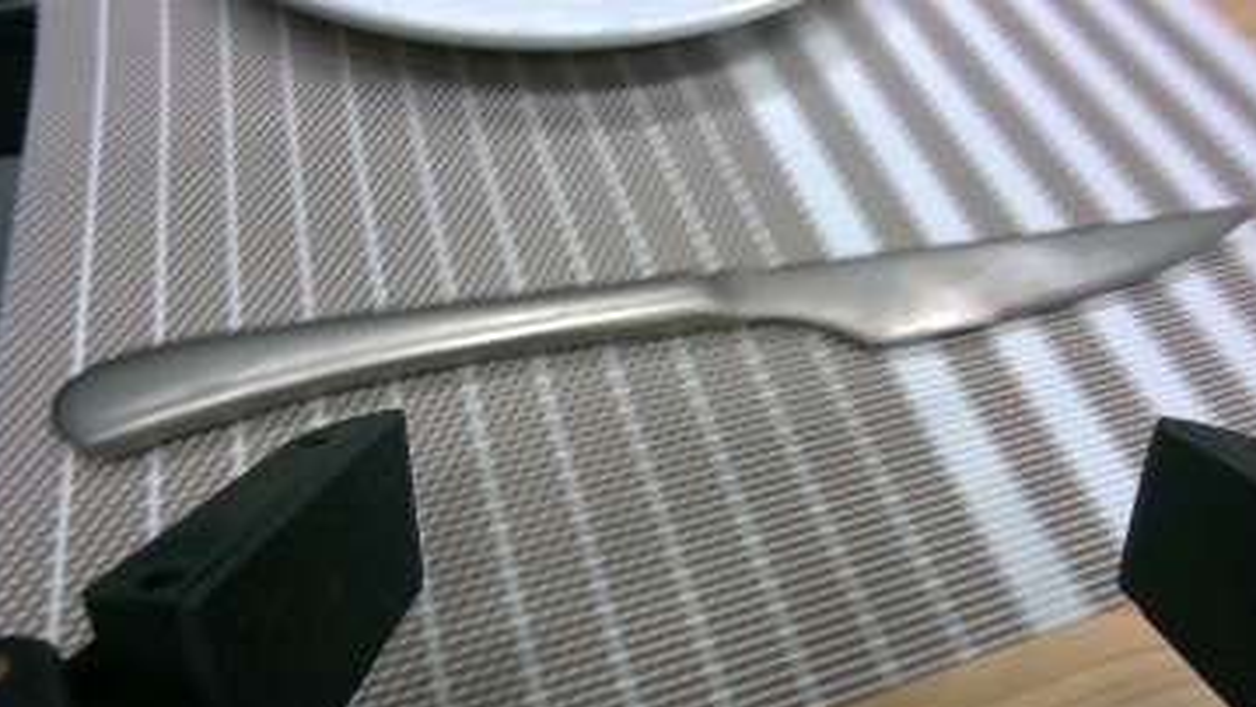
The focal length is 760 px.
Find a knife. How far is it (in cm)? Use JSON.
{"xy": [624, 316], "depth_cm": 13.7}
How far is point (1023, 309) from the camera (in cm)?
14.9
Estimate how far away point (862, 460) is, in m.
0.13
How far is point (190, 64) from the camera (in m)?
0.17
